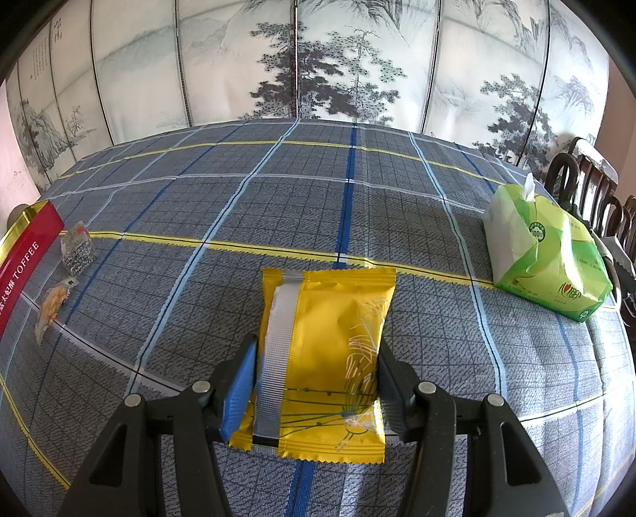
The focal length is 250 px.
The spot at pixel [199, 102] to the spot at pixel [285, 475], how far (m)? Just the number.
1.133
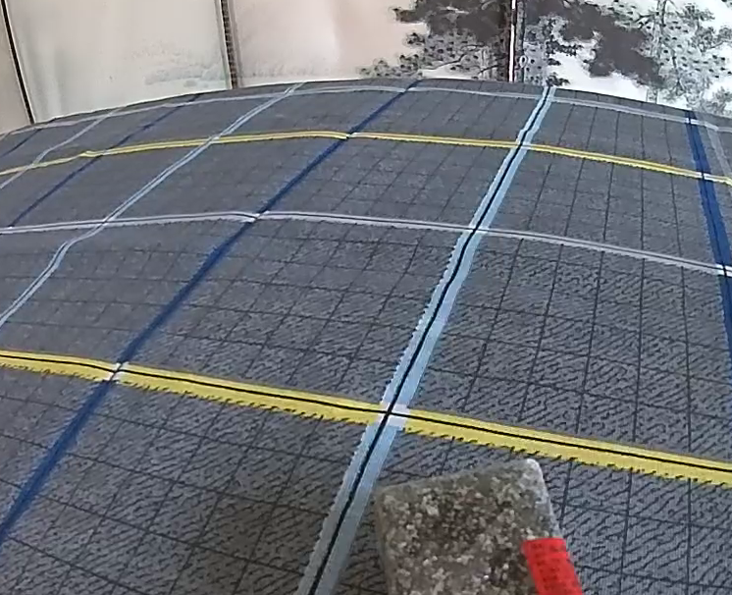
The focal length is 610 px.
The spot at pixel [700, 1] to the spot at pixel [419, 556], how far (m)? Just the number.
0.903
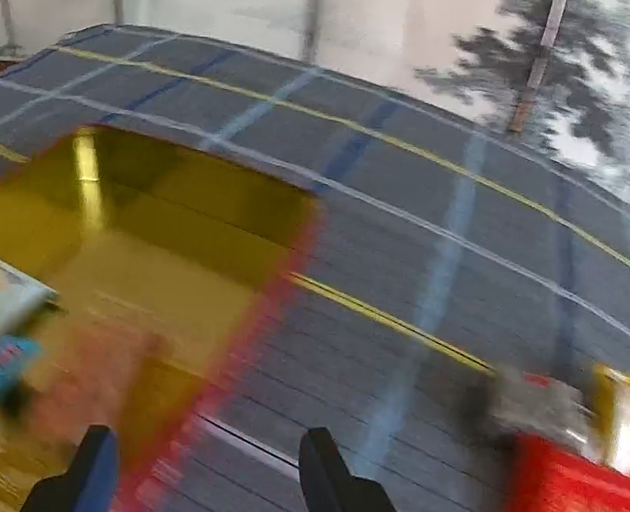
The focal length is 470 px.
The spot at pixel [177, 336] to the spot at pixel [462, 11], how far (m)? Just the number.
0.885
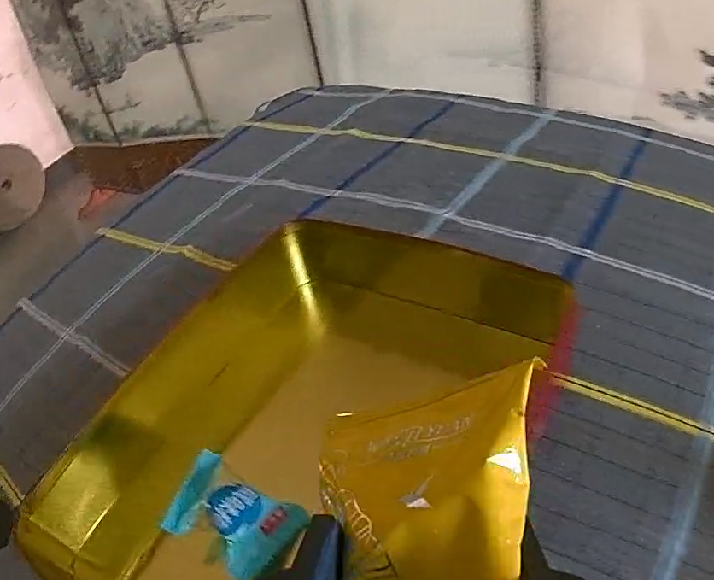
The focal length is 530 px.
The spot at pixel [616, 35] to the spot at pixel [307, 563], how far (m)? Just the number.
0.989
